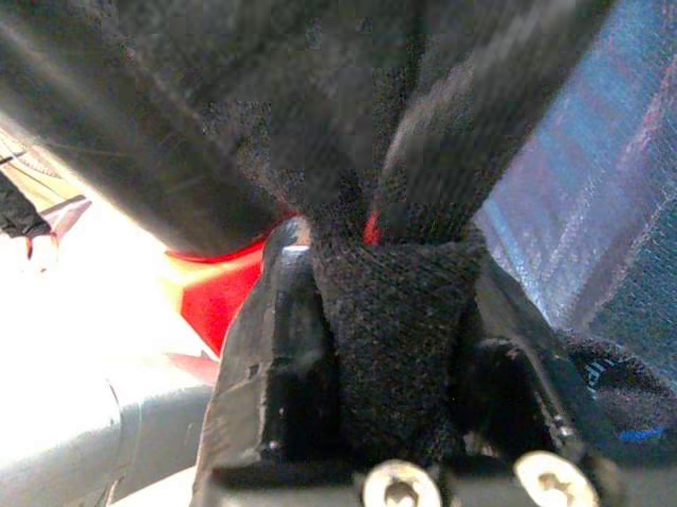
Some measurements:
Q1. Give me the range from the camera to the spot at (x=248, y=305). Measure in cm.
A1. 6.8

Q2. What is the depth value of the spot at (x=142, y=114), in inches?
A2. 11.7

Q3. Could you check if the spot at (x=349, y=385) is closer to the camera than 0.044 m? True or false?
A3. false

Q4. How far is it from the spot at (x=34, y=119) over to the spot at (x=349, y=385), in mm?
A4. 321

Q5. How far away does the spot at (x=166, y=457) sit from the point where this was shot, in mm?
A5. 287

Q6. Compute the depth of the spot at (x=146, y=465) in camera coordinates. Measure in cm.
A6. 27.4

